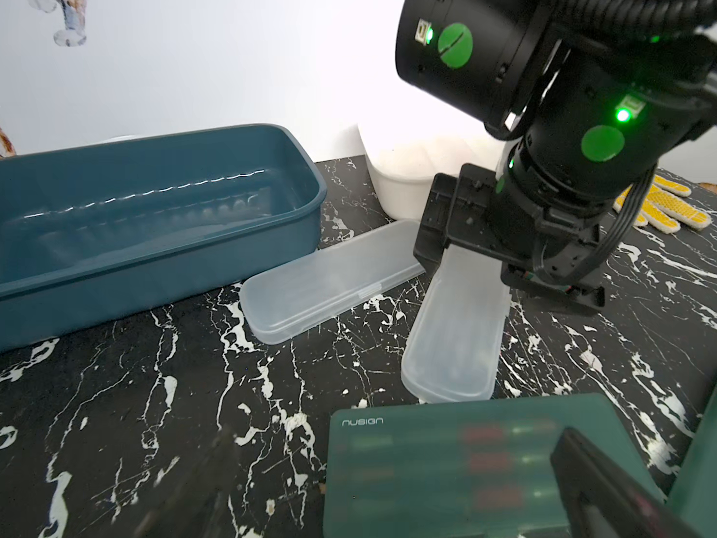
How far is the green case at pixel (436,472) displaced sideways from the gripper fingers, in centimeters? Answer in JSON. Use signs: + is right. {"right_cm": 2.3}
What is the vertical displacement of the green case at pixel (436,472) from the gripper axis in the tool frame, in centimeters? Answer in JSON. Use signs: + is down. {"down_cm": 11.5}
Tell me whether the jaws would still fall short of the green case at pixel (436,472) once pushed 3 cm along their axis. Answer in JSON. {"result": true}
